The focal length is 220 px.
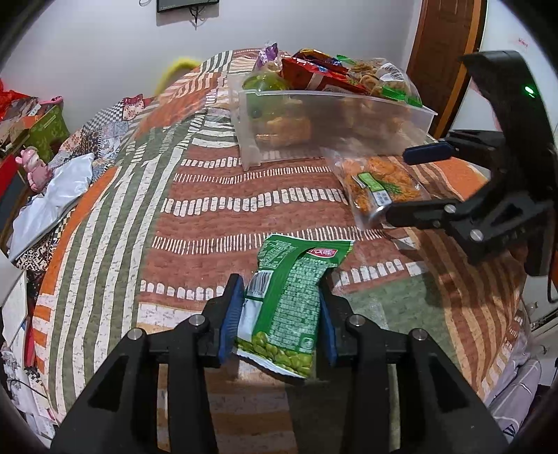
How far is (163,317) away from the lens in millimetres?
103

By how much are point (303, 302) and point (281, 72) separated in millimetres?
200

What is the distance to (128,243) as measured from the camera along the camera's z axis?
0.445ft

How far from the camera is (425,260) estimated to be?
0.13 m

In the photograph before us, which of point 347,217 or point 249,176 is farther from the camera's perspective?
point 249,176

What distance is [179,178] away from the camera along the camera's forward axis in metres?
0.18

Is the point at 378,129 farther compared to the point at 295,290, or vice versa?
the point at 378,129

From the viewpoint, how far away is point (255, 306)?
0.329ft

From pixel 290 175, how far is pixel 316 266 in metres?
0.11

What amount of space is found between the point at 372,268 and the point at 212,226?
11.5cm

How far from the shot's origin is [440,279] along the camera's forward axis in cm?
11.8

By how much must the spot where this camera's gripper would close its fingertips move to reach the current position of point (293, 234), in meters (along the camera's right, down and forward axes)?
(0.009, -0.029, 0.015)

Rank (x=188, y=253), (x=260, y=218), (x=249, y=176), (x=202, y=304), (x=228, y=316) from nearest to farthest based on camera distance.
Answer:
(x=228, y=316) < (x=202, y=304) < (x=188, y=253) < (x=260, y=218) < (x=249, y=176)

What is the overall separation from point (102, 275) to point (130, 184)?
10.1cm

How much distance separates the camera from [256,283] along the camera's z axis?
108 millimetres

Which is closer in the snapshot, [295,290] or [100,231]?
[295,290]

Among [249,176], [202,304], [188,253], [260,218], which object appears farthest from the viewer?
[249,176]

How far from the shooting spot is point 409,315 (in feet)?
0.34

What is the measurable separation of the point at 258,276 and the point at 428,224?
105mm

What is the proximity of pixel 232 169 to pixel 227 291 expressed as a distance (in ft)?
0.46

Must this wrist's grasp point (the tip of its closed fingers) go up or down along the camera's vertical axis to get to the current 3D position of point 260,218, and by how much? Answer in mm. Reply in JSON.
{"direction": "up", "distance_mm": 40}

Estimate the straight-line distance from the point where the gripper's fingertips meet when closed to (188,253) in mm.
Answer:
64

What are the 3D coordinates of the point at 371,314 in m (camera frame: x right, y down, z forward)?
(0.054, 0.052, 0.109)

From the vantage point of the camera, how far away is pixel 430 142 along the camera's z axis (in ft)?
0.94

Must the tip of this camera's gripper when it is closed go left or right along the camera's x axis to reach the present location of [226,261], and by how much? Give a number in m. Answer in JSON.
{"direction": "left", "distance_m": 0.034}

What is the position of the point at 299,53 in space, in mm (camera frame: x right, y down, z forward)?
(23, -199, 190)

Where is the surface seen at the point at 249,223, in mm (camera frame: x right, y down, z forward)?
(-22, -1, 152)
